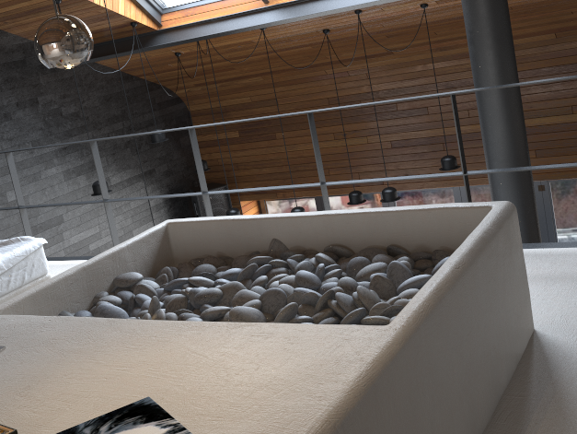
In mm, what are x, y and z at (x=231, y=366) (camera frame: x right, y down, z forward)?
(-162, 420, 2328)

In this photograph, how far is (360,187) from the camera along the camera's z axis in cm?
1028

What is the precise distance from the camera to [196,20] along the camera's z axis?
26.7ft

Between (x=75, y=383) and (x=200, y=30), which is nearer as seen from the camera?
(x=75, y=383)

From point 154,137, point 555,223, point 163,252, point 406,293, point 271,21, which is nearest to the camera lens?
point 406,293

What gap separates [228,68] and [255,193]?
1922 mm

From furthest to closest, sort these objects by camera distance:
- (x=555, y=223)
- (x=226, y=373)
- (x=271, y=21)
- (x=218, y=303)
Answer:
(x=555, y=223) > (x=271, y=21) > (x=218, y=303) > (x=226, y=373)

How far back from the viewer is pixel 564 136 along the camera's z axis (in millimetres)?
8988

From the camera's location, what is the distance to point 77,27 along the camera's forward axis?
6.40 feet

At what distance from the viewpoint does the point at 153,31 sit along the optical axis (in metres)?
8.38

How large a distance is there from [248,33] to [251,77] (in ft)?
5.51

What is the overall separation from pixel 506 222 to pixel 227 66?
6.88 meters

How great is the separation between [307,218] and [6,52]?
5631 millimetres

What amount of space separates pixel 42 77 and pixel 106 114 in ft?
3.47

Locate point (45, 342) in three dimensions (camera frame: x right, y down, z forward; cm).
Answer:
(-84, 43, 280)

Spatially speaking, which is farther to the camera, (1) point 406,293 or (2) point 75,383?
(1) point 406,293

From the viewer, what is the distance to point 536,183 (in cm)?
974

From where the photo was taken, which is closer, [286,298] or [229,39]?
[286,298]

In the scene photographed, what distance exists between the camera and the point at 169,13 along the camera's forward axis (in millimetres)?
8312

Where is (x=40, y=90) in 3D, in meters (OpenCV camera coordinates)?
(-2.70, -1.37, 8.71)

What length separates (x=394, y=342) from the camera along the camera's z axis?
231 centimetres

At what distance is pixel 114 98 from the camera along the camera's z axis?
9771 mm

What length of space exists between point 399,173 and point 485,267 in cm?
704
